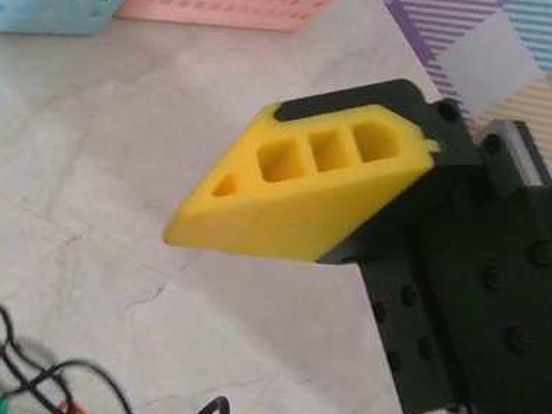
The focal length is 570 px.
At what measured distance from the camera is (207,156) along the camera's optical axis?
0.374 metres

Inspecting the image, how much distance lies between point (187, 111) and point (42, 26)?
0.103 metres

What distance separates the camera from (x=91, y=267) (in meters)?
0.285

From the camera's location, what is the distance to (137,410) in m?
0.267

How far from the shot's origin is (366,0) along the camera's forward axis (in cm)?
62.8

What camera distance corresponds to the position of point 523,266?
0.139 meters

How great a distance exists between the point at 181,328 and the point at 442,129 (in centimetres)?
20.2

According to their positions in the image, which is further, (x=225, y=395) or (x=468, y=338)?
(x=225, y=395)

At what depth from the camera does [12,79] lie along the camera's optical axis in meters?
0.303

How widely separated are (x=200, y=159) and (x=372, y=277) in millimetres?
205

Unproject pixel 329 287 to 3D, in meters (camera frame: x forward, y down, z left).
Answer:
(0.394, 0.056, -0.036)

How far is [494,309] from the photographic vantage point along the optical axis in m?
0.147

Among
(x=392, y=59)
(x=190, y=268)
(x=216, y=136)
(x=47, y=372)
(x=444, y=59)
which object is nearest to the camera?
(x=47, y=372)

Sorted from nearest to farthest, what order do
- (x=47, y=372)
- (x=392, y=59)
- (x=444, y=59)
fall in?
(x=47, y=372) < (x=392, y=59) < (x=444, y=59)

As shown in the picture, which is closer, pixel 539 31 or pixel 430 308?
pixel 430 308

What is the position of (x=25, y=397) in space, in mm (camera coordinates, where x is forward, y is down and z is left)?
(236, 83, 109)

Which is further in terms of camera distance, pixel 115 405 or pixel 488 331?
pixel 115 405

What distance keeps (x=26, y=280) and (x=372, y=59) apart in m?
0.423

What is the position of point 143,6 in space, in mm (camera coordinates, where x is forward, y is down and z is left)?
(370, -130, 86)

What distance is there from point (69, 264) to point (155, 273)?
1.94 inches

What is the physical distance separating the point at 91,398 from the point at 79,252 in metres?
0.073

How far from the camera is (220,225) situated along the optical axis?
0.442 ft

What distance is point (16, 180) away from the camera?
279mm
